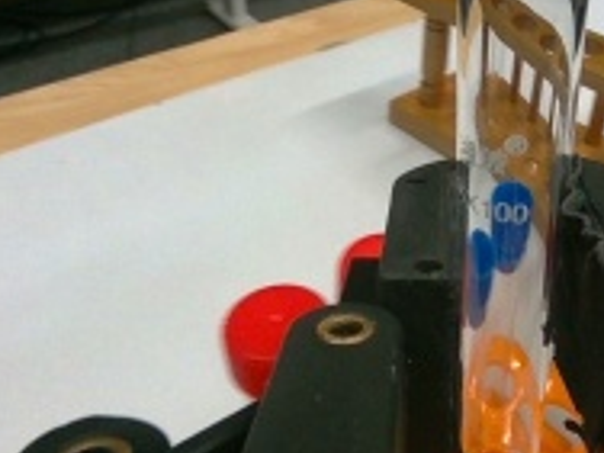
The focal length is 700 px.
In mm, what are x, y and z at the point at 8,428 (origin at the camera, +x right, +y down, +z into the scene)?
(-99, 70, 268)

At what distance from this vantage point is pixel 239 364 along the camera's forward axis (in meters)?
0.128

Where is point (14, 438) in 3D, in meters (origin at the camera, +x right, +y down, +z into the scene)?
(-0.096, 0.072, 0.264)

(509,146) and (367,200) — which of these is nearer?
(509,146)

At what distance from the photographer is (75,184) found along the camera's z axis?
1.227 ft

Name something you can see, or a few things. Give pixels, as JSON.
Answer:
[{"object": "clear uncapped glass test tube", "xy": [518, 181]}]

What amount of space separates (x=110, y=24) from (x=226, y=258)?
5.847ft

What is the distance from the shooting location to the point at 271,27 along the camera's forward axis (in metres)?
0.552

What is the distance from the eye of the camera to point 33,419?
0.270 m

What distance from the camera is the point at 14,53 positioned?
1835mm

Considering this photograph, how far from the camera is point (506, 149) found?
0.072 metres

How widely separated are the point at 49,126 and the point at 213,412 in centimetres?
25.8

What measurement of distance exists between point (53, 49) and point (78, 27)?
12.9 centimetres

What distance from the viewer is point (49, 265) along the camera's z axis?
330 millimetres

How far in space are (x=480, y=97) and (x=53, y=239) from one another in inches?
11.90

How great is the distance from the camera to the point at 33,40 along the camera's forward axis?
1.894 m

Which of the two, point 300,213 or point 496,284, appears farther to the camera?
point 300,213

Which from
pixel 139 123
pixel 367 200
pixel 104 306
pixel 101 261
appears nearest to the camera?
pixel 104 306
